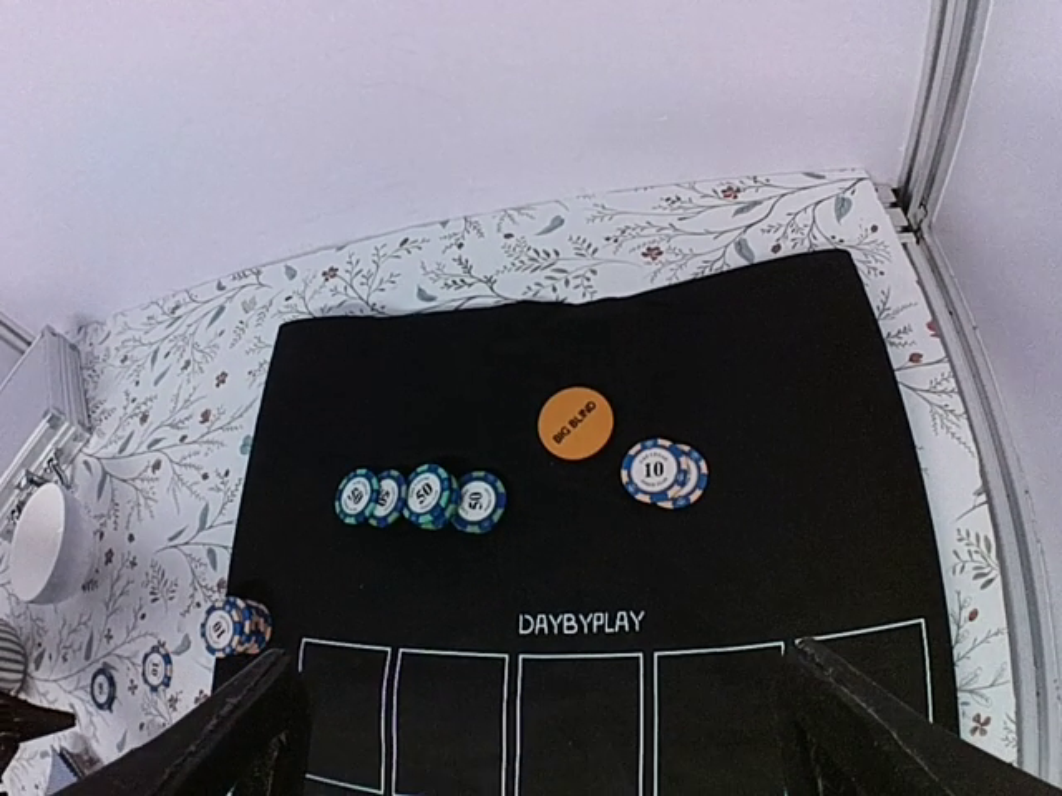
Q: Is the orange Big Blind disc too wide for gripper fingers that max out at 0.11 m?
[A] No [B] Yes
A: A
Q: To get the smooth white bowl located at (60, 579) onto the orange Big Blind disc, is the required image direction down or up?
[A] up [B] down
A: A
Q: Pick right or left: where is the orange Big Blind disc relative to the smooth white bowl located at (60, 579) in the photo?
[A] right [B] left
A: A
